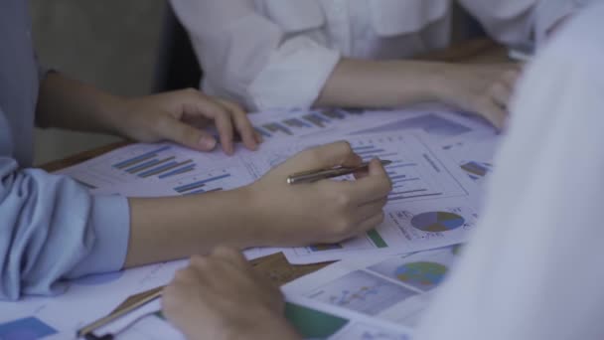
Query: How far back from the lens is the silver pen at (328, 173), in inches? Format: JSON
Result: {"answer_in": 46.5}
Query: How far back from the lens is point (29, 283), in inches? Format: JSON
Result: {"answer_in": 42.3}
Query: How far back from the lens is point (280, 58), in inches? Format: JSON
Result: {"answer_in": 62.3}
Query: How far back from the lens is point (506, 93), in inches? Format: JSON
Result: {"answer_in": 58.3}
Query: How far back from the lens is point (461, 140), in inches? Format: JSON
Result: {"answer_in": 56.1}
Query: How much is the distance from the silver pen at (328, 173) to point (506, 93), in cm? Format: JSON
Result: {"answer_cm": 40.0}
